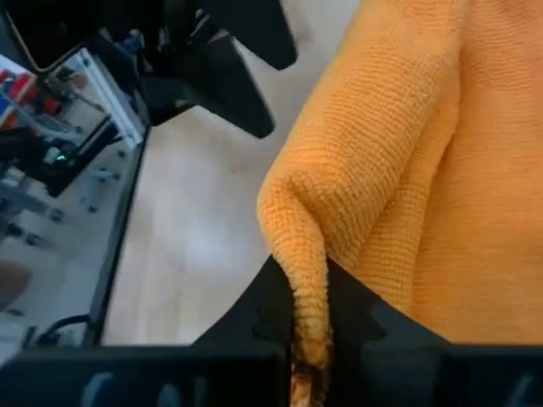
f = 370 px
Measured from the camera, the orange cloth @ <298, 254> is 86 mm away.
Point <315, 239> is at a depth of 91 mm.
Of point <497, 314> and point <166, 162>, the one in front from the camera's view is point <497, 314>.
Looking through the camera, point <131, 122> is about 456 mm away.
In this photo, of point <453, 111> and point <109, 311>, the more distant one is point <109, 311>.
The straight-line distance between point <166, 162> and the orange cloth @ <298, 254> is 300 mm.
